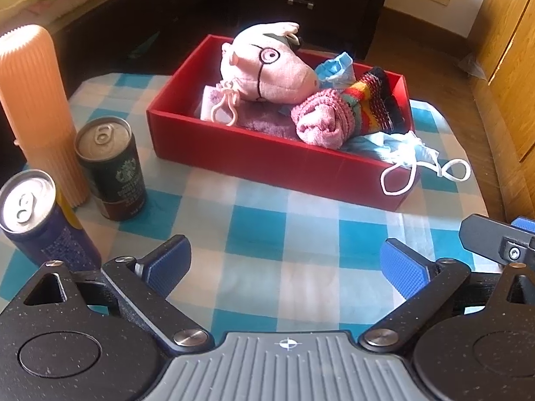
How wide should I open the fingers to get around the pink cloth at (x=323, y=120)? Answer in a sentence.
The real-world width of the pink cloth at (x=323, y=120) is close to 5.7 centimetres.

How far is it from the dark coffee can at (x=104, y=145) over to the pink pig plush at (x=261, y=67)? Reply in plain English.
Straight-line distance, the dark coffee can at (x=104, y=145) to the pink pig plush at (x=261, y=67): 16.3 centimetres.

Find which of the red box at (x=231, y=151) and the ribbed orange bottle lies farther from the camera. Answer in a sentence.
Of the red box at (x=231, y=151) and the ribbed orange bottle, the one sitting further away is the red box.

